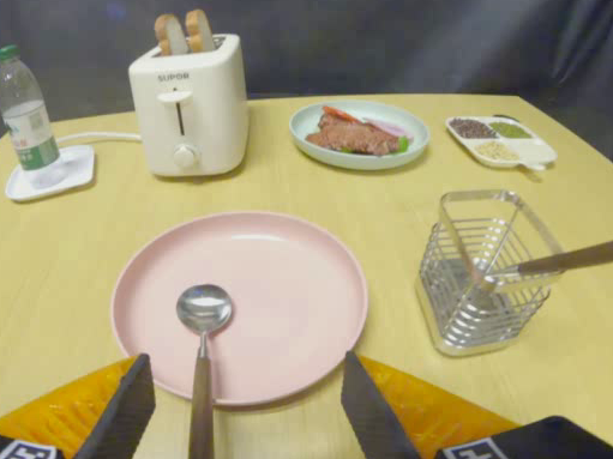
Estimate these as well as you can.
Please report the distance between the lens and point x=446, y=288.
Around 10.9 inches.
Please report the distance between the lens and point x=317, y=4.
Around 26.4 inches.
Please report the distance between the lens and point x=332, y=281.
Around 13.4 inches.
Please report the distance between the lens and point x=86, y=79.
Around 28.3 inches.
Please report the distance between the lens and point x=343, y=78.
Around 31.1 inches.
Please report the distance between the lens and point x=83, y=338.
Around 11.1 inches.
